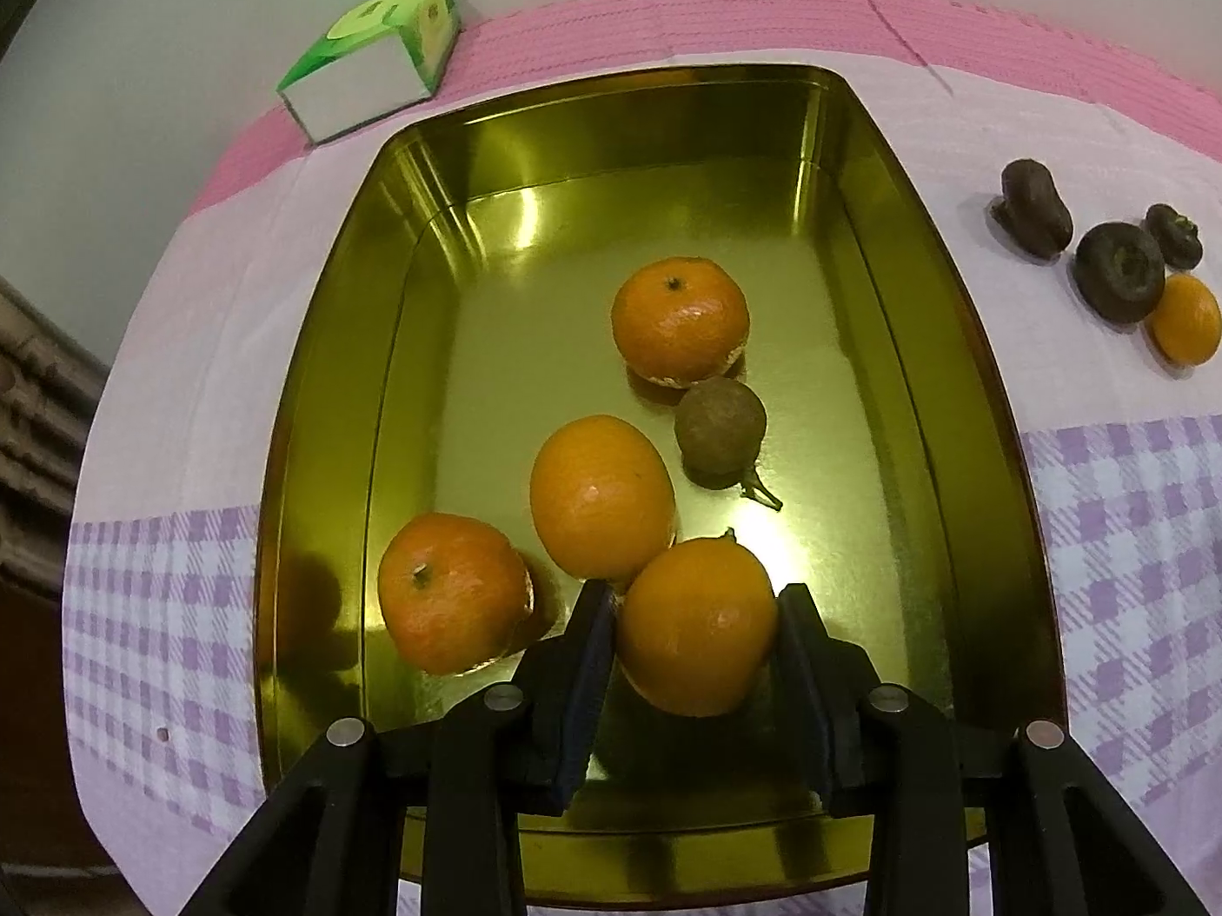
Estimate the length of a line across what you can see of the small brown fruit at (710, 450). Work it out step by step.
Real size ≈ 2.1 cm
Edges: (681, 456), (762, 442)
Size in pixels = √((762 − 681)² + (456 − 442)²) = 82 px
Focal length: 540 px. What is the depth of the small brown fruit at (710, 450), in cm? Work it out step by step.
Depth = focal length × real size ÷ size in pixels = 540 × 2.1 ÷ 82 = 13.8 cm
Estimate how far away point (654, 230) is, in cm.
18.5
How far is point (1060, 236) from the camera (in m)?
0.162
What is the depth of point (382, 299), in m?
0.162
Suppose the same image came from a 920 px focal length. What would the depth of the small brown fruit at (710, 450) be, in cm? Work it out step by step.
Depth = focal length × real size ÷ size in pixels = 920 × 2.1 ÷ 82 = 23.6 cm
